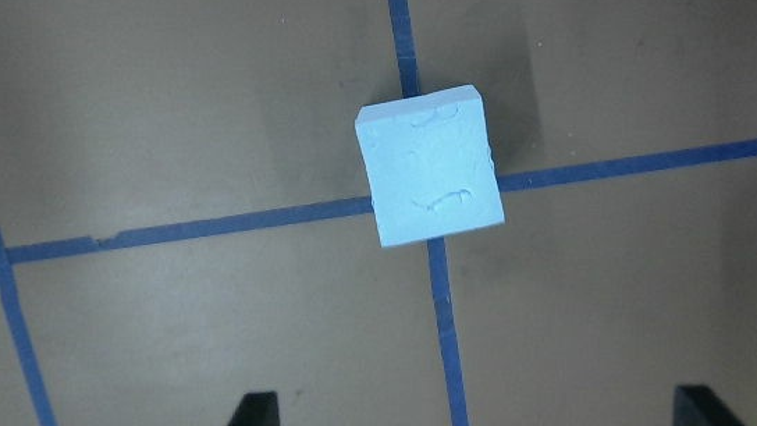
required jaw opening for the block @ x=423, y=145 (m)	0.057
the block @ x=423, y=145 depth (m)	0.294
